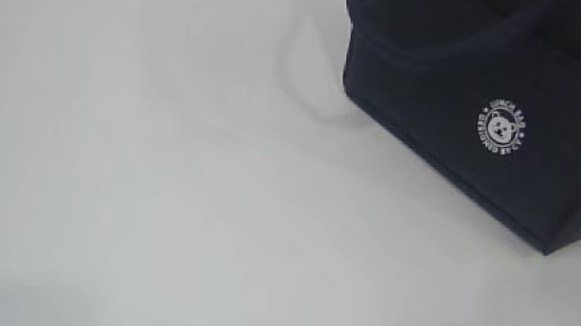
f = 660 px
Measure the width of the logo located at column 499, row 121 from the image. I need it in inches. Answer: 1.2 inches.
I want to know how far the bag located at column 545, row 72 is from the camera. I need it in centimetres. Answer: 37.4 centimetres.
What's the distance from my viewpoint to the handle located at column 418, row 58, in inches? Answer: 14.8 inches.
